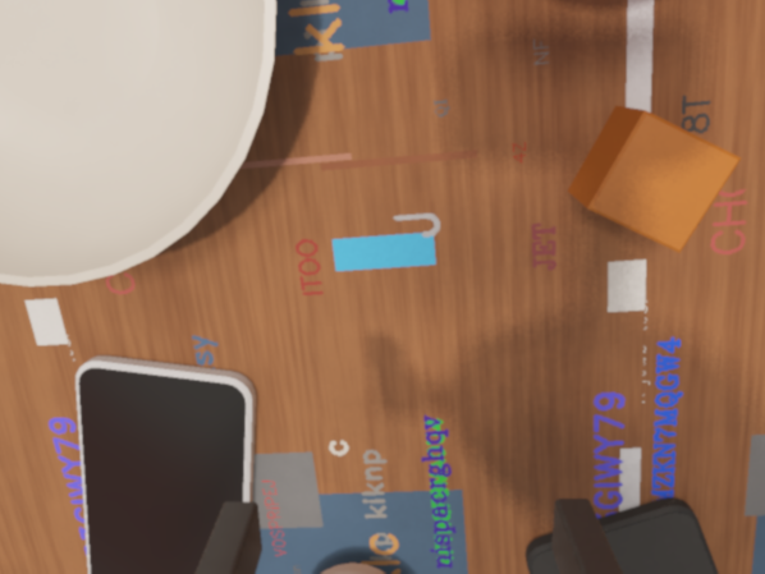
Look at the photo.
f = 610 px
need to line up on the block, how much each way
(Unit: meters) right: 0.073 m and up: 0.056 m
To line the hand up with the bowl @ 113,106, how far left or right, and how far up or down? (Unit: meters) left: 0.102 m and up: 0.075 m
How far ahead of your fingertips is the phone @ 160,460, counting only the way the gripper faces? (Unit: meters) 0.116 m
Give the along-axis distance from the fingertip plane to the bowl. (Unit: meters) 0.121 m
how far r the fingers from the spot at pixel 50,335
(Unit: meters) 0.192 m
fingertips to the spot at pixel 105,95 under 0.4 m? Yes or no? yes
